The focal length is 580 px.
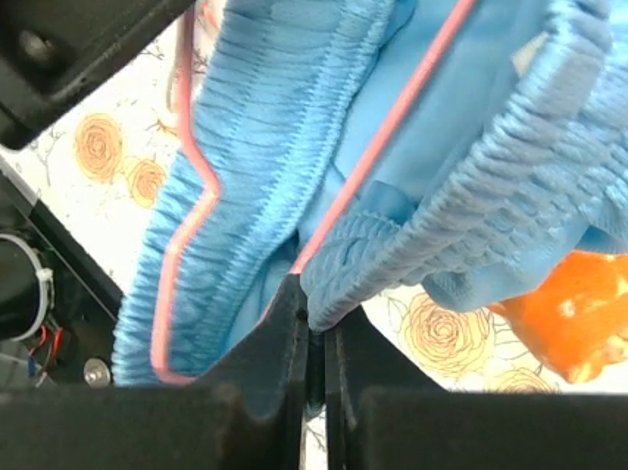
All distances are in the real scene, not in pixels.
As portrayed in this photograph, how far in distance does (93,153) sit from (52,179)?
38mm

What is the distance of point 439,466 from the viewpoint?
32mm

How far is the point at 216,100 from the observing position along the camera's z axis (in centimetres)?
17.8

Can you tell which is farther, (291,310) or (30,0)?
(291,310)

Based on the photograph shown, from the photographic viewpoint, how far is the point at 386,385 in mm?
79

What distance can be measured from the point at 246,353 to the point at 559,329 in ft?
0.44

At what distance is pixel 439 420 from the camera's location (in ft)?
0.11

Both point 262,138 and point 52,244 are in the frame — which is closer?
point 262,138

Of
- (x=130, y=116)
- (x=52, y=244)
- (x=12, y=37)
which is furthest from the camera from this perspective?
(x=52, y=244)

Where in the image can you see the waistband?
[472, 178]

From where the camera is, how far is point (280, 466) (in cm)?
5.1

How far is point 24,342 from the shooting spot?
0.36 metres

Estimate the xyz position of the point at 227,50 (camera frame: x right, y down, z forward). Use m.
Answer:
(-0.027, -0.058, 0.179)

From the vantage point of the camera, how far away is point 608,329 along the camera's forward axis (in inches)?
7.25

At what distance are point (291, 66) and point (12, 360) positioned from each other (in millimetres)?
300

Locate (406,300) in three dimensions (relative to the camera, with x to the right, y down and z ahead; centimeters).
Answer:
(4.1, 2.9, 25.9)

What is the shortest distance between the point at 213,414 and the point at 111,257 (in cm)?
32.0

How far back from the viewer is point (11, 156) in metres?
0.36
